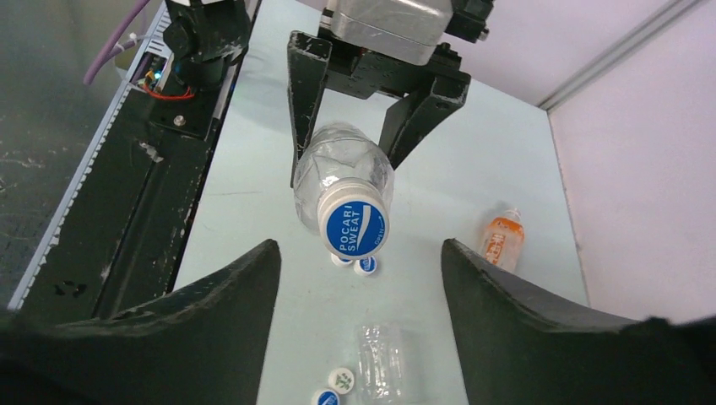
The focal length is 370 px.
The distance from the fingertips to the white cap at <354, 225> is 1 cm.
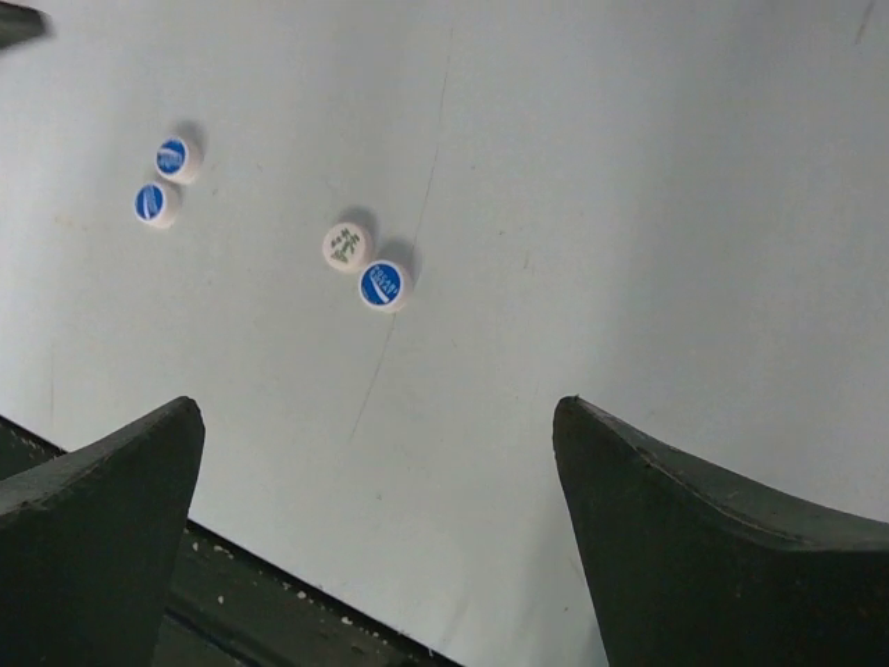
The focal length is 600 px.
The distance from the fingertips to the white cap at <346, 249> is 22 cm.
